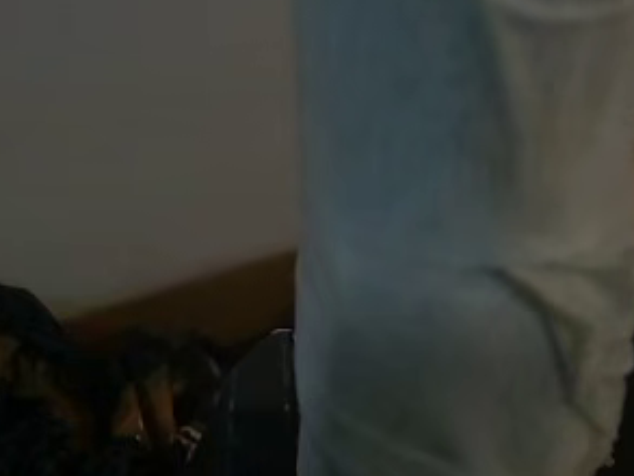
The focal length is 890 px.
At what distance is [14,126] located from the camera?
0.517 m

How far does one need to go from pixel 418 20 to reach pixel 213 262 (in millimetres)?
670

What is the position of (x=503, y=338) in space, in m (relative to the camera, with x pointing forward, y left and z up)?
(0.055, -0.011, -0.006)

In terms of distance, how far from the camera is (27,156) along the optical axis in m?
0.540

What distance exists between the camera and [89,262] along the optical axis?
0.645 meters

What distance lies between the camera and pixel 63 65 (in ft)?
1.644

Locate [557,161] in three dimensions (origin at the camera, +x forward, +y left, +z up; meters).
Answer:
(0.053, -0.014, 0.005)

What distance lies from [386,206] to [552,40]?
13 mm

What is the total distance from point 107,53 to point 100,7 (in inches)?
1.25

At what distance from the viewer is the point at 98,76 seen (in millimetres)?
519

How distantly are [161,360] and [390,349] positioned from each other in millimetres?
559

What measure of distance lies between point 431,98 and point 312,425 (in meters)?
0.023

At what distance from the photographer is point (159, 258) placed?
26.66 inches

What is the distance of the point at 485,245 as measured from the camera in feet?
0.177

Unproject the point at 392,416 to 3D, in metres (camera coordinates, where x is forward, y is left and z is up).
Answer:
(0.056, -0.005, -0.011)

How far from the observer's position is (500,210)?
0.175 feet

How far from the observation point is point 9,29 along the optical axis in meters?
0.467
